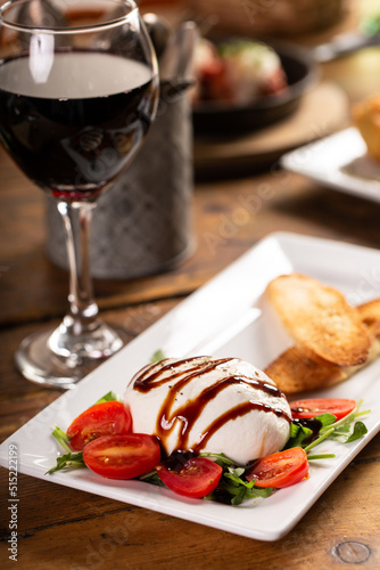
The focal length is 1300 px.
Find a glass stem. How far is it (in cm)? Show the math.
Position in the image: (79, 268)
Endpoints: (75, 203), (82, 333)
Span in pixels = √((82 - 75)² + (333 - 203)²) = 130 px
Physical span ≈ 8.4 cm
Distance = focal length · physical span / span in pixels = 1300 · 8.4 / 130 = 84.0 cm
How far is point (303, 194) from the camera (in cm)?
108.5
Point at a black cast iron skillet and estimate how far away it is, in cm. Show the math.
Position in the image: (263, 105)
Endpoints: (196, 133), (316, 65)
Span in pixels = √((316 - 196)² + (133 - 65)²) = 138 px
Physical span ≈ 12.2 cm
Distance = focal length · physical span / span in pixels = 1300 · 12.2 / 138 = 114.9 cm
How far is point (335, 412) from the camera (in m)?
0.731
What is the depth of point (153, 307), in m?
0.911
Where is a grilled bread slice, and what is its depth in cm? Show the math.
Position in the image: (320, 320)
Endpoints: (273, 279), (365, 360)
Span in pixels = √((365 - 273)² + (360 - 279)²) = 123 px
Physical span ≈ 7.7 cm
Distance = focal length · physical span / span in pixels = 1300 · 7.7 / 123 = 81.4 cm
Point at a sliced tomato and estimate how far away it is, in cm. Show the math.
Position in the image: (122, 455)
Endpoints: (83, 458), (159, 452)
Span in pixels = √((159 - 83)² + (458 - 452)²) = 76 px
Physical span ≈ 4.0 cm
Distance = focal length · physical span / span in pixels = 1300 · 4.0 / 76 = 68.4 cm
